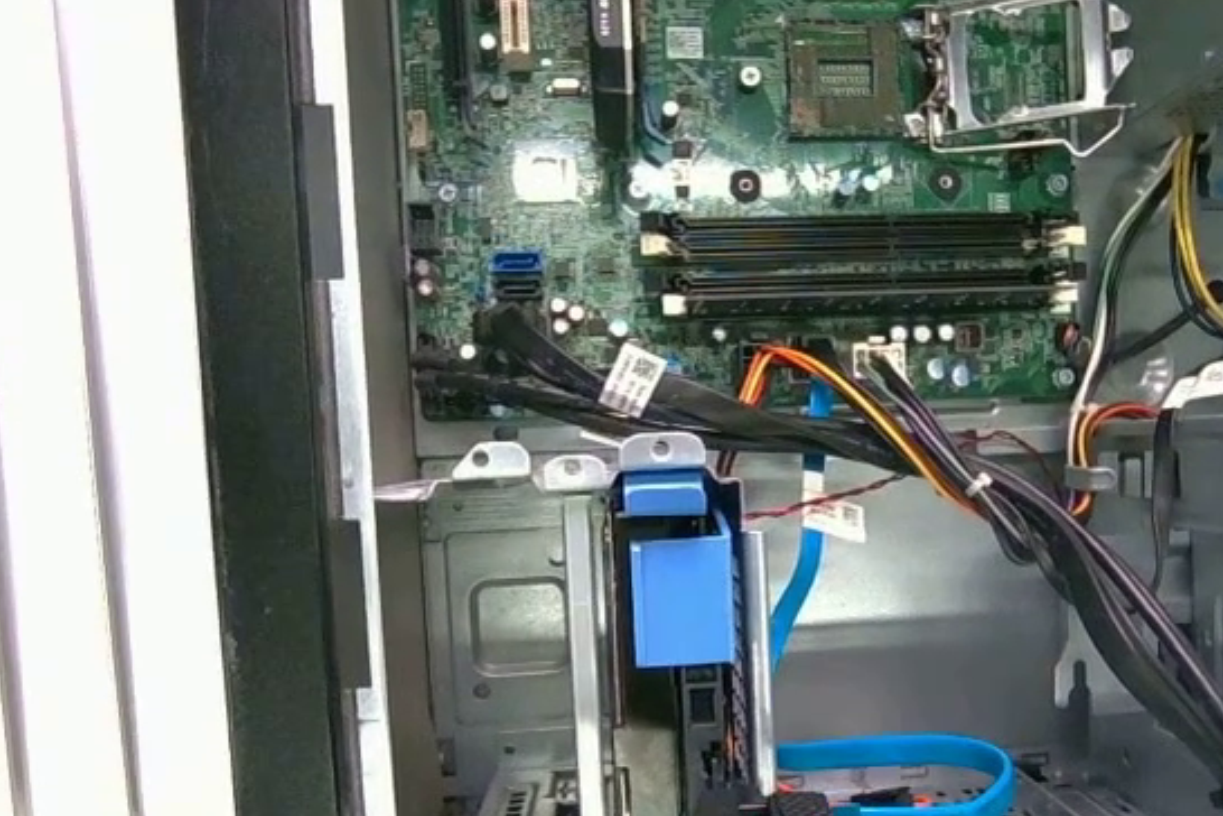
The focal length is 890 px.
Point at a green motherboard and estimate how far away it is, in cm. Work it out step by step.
Position in the image: (776, 77)
Edge pixels: (406, 172), (1071, 172)
Span in pixels = 1071 - 406 = 665 px
Actual span: about 24.5 cm
Distance from the camera = focal length * actual span / span in pixels = 890 * 24.5 / 665 = 32.8 cm
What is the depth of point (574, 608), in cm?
18.4
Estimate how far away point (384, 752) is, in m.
0.169
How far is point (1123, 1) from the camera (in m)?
0.308
